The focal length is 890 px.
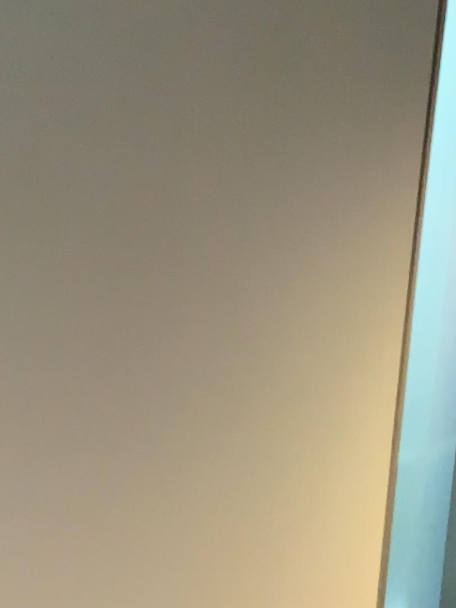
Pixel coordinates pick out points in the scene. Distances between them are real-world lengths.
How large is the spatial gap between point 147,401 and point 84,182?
194 mm

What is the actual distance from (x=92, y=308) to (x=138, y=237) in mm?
69

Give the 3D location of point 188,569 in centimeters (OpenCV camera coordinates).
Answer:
(-4, 24, 81)

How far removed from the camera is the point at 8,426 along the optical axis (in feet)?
2.02

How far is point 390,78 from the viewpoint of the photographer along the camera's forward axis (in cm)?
99

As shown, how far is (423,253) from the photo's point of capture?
150 centimetres

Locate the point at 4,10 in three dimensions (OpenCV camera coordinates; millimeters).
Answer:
(-139, -183, 562)

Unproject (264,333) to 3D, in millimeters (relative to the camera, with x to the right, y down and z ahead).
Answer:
(35, 29, 859)

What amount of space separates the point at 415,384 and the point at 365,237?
1.93ft

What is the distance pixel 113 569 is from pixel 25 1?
1.43 ft

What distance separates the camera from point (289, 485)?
942 millimetres

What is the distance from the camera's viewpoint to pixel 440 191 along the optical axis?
1494 millimetres

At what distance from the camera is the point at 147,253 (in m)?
0.70

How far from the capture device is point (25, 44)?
0.58 metres

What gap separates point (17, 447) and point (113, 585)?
176mm

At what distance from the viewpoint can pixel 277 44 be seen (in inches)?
31.6

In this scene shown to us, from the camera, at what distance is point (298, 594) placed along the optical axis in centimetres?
99
